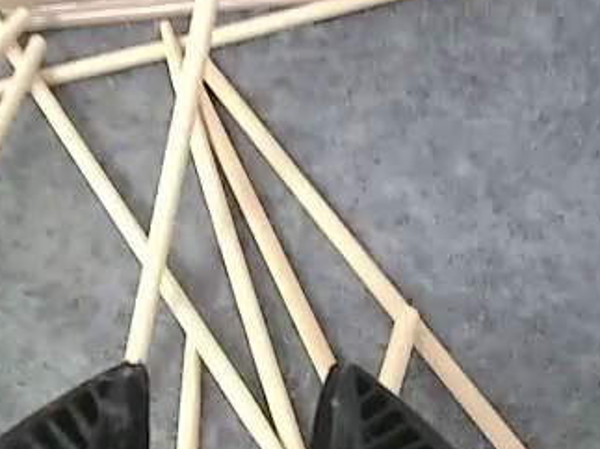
### If I'm looking through this camera, how far away is the surface at [300, 10]? No need to be exact. Reply in plain English.
The distance from the camera to the surface at [300, 10] comes out to 27 cm.

### Work out how far the leaning chopstick at pixel [186, 88] is from the camera's viewpoint. No need to be exact. Reply in plain English.
The z-distance from the camera to the leaning chopstick at pixel [186, 88] is 20 cm.

### How far back from the lens is the surface at [487, 15]? No need to be exact. Reply in plain English.
In camera coordinates, the surface at [487, 15] has a depth of 26 cm.

### I want to know how far the surface at [110, 30] is from the camera. No need to be exact. Reply in plain English.
Along the camera's viewing axis, the surface at [110, 30] is 28 cm out.

